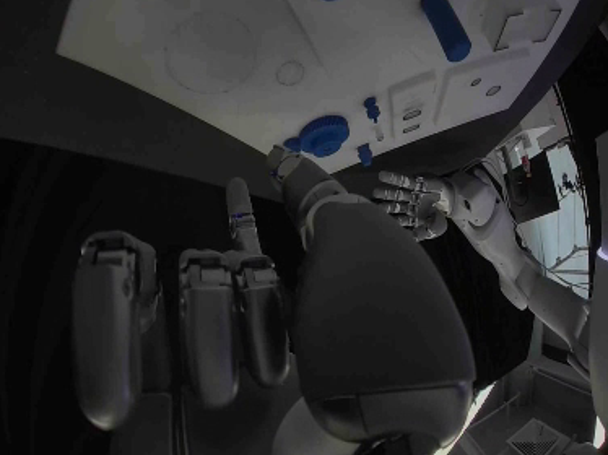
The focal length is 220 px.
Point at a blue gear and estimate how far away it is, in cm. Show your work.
Location: (321, 138)
Endpoints: (300, 144), (348, 128)
Size in pixels = sqrt((348 - 300)^2 + (144 - 128)^2) = 51 px
Actual size ≈ 5.7 cm
Distance = focal length * actual size / size in pixels = 220 * 5.7 / 51 = 24.6 cm
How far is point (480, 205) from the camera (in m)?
0.329
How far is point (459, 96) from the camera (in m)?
0.204
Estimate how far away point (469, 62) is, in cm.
15.2
